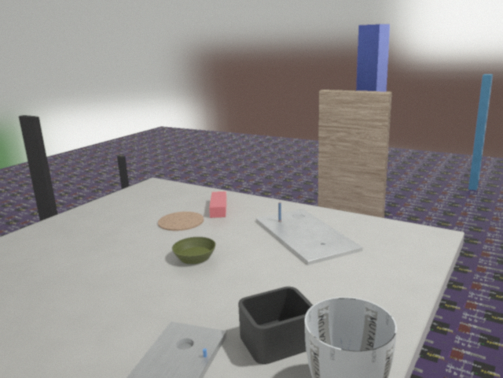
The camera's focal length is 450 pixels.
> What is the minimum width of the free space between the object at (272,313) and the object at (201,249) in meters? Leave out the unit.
0.20
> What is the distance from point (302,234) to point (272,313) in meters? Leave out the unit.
0.28
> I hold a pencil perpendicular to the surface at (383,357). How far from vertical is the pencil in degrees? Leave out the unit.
89
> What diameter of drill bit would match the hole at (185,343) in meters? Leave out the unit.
0.02
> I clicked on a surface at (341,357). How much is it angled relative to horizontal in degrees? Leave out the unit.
90
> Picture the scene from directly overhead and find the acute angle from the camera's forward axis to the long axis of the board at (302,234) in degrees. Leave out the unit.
23
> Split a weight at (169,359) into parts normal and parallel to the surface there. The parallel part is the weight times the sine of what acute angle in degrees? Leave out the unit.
0
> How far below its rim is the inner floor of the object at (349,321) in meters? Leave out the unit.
0.08
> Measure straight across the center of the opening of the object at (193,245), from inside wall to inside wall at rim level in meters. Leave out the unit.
0.08
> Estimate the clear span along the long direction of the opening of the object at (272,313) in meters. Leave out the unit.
0.08
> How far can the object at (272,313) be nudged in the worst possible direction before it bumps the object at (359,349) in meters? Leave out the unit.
0.03
